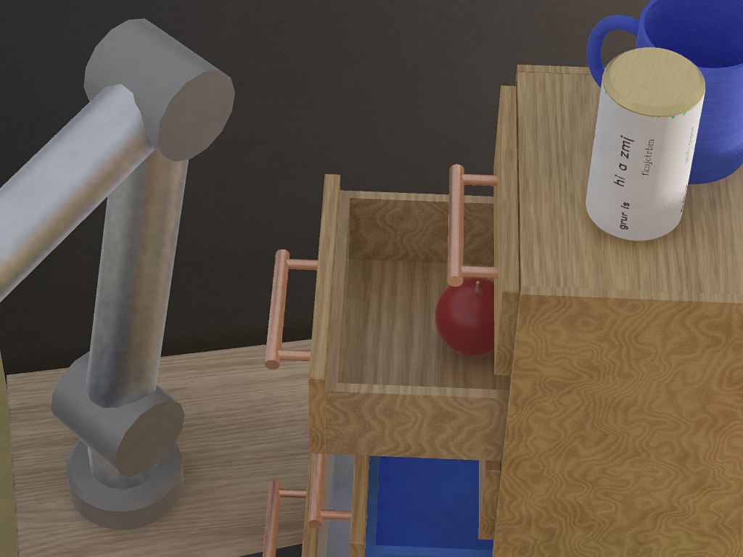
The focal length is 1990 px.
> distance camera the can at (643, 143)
1.27 metres
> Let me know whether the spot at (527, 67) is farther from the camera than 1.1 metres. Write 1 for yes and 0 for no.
1
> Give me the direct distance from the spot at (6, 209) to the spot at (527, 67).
0.40 metres
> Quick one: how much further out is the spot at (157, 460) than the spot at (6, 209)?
0.28 metres
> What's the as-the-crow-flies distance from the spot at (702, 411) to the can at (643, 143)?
0.22 metres
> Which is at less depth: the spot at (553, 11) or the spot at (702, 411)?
The spot at (702, 411)
